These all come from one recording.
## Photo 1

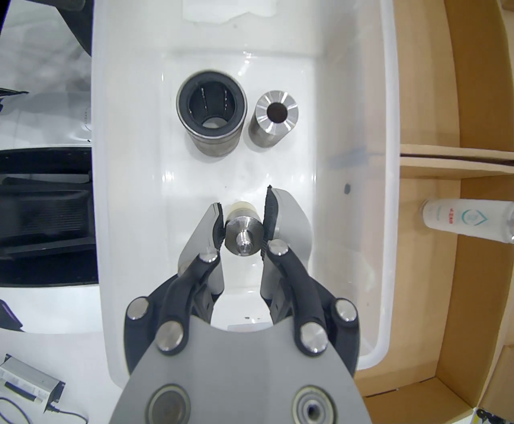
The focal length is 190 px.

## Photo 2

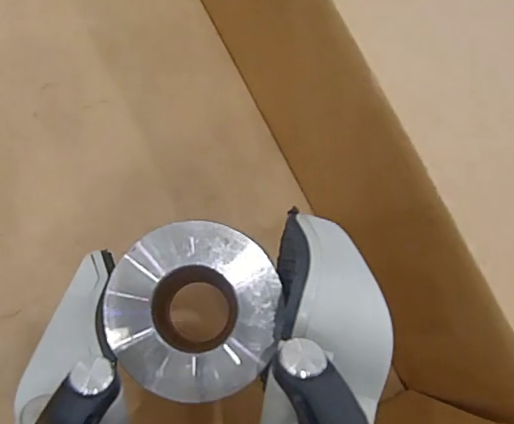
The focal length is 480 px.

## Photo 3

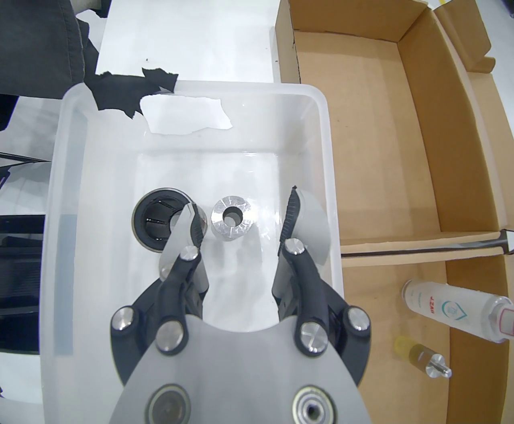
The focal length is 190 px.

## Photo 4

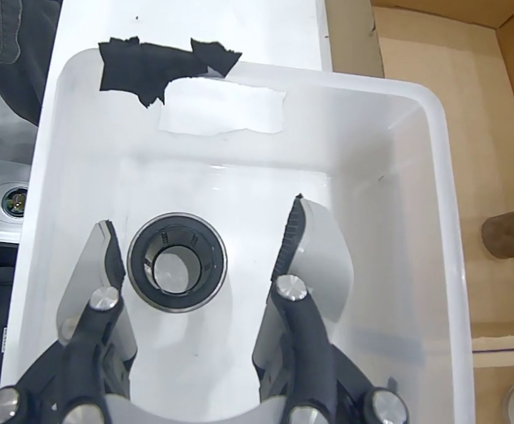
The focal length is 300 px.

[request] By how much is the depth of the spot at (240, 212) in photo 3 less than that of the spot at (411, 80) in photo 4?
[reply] 12.7 cm.
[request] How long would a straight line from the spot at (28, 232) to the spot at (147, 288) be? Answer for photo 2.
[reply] 8.2 cm.
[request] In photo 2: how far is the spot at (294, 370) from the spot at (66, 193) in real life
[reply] 11.7 cm.
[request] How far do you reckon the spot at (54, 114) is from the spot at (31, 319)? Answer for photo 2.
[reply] 7.5 cm.
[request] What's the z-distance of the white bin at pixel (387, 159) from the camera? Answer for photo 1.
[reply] 12.8 cm.
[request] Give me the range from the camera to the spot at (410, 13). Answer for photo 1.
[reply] 21.9 cm.
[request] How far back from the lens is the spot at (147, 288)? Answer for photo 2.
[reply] 10.5 cm.
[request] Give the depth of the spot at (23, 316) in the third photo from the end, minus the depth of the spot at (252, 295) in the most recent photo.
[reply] -6.8 cm.
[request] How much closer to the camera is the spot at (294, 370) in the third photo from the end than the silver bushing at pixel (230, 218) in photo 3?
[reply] 9.5 cm.
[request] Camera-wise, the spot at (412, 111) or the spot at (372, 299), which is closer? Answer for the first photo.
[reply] The spot at (372, 299).
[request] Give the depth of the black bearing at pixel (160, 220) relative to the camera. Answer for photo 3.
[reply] 17.4 cm.
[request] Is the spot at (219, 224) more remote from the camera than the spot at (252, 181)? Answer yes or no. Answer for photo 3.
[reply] No.
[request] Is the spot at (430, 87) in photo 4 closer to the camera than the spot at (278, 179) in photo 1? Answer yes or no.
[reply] No.
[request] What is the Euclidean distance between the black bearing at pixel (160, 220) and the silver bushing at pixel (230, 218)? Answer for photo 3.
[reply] 6.3 cm.
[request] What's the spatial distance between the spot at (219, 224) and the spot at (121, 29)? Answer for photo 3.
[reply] 31.9 cm.
